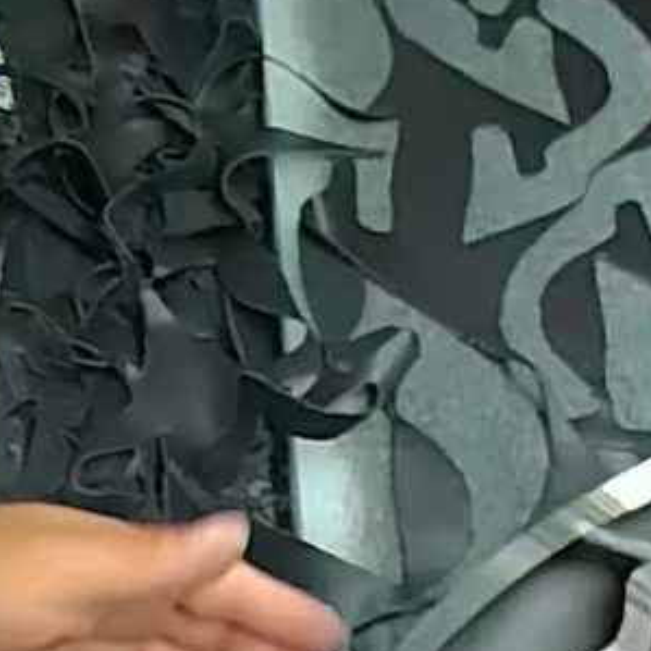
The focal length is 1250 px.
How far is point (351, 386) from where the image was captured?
575 millimetres

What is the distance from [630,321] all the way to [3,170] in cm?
32.8

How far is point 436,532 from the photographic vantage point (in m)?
0.544

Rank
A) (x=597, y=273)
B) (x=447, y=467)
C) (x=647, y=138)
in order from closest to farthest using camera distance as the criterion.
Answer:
(x=447, y=467)
(x=597, y=273)
(x=647, y=138)

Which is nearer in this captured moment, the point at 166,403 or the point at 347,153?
the point at 166,403

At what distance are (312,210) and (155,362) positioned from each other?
0.363 feet

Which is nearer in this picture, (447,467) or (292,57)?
(447,467)

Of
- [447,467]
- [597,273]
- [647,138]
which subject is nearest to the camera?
[447,467]

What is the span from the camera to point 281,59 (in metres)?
0.701

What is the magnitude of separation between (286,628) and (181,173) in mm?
336

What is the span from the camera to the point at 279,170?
66.7 cm

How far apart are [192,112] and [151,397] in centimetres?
18.9

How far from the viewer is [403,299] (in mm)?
629

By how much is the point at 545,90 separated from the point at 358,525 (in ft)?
1.002

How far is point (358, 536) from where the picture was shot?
1.780 ft

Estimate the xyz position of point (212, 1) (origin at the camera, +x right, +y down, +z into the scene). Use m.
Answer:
(-0.069, -0.196, 0.771)

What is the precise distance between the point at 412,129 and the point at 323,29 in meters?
0.085

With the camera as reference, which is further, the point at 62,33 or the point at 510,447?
the point at 62,33

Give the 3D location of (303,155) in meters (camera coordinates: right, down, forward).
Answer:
(-0.012, -0.090, 0.677)

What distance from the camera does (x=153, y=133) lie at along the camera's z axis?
2.294 ft

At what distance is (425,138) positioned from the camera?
2.318 feet

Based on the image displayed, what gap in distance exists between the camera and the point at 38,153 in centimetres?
64.4

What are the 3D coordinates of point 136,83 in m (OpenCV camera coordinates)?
(-0.110, -0.139, 0.728)
